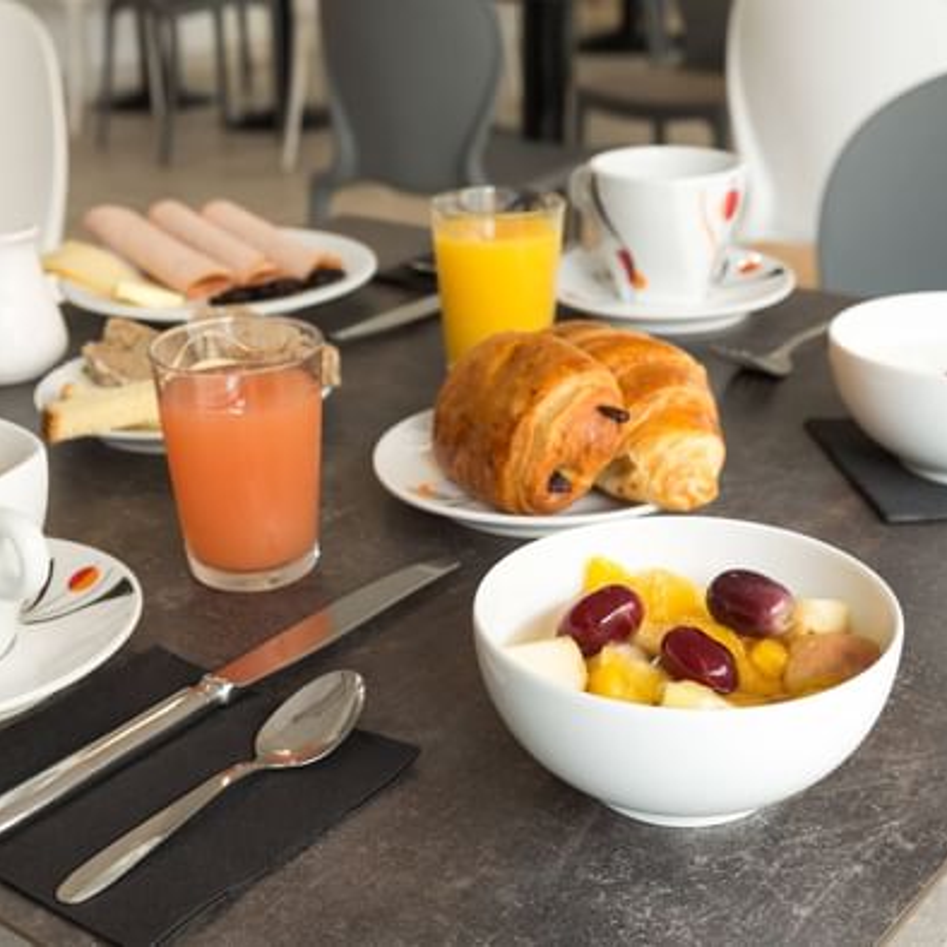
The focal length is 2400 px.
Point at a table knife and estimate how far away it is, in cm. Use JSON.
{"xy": [193, 705], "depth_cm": 83.1}
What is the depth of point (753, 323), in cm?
121.1
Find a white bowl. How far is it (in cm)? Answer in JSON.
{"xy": [679, 739], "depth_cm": 72.6}
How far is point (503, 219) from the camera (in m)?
1.130
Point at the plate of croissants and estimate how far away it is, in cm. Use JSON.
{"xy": [561, 433], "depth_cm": 92.2}
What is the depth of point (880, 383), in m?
0.973
